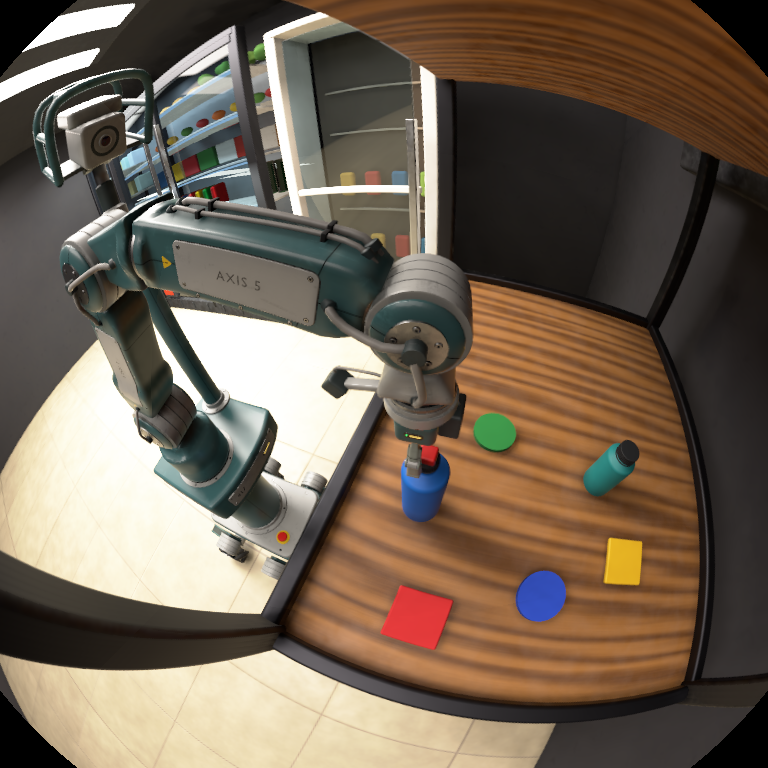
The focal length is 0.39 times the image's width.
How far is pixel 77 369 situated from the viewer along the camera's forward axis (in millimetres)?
2374

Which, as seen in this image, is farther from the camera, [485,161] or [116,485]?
[485,161]

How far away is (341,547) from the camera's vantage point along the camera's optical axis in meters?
0.447

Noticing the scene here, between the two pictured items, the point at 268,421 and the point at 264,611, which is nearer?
the point at 264,611

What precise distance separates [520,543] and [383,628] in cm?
26.7

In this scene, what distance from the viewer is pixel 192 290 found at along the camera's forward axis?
0.192m

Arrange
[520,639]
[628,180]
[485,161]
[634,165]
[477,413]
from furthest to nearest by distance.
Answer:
1. [485,161]
2. [628,180]
3. [634,165]
4. [477,413]
5. [520,639]

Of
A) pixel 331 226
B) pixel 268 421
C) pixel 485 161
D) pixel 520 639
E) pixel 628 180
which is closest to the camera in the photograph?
pixel 331 226

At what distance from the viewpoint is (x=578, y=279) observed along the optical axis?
6.843ft

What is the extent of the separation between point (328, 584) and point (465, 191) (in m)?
2.547

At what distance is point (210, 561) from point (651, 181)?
3158 mm

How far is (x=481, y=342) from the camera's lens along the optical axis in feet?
2.496

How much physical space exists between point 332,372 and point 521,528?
42.1 centimetres

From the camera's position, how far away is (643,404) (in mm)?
575

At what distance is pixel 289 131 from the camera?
1196 mm

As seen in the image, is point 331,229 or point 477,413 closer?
point 331,229

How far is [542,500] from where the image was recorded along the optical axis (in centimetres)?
46.7

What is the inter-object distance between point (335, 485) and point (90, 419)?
2.988m

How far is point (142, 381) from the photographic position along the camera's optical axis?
0.342 meters

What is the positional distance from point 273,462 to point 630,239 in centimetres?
236.7

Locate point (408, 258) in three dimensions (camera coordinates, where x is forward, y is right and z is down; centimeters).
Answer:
(19.5, 1.7, -8.8)

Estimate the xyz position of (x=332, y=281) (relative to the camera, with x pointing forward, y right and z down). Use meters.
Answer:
(0.169, -0.031, -0.062)

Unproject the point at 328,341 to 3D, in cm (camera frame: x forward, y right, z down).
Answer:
(216.7, -41.4, -31.7)
